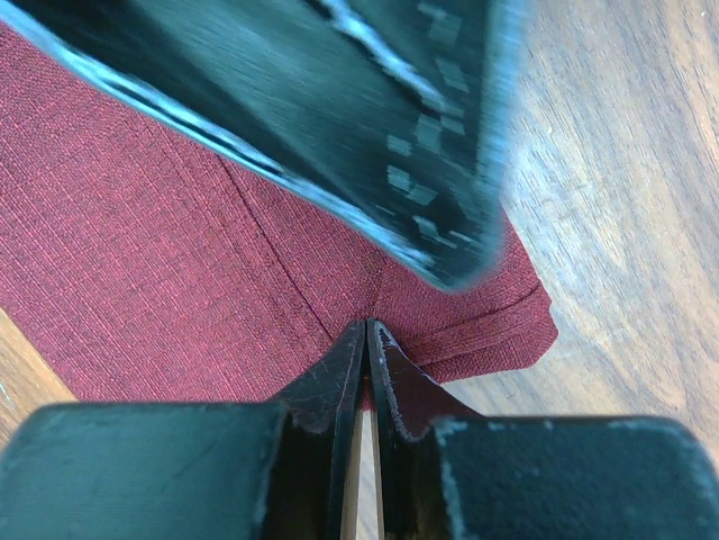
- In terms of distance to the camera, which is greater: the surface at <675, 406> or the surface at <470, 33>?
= surface at <675, 406>
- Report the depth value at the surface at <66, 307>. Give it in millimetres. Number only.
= 161
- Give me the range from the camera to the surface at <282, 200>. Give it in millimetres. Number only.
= 144
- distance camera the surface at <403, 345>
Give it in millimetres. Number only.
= 141
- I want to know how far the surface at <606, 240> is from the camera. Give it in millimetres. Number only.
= 141
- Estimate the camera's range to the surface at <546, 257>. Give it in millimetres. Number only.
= 144
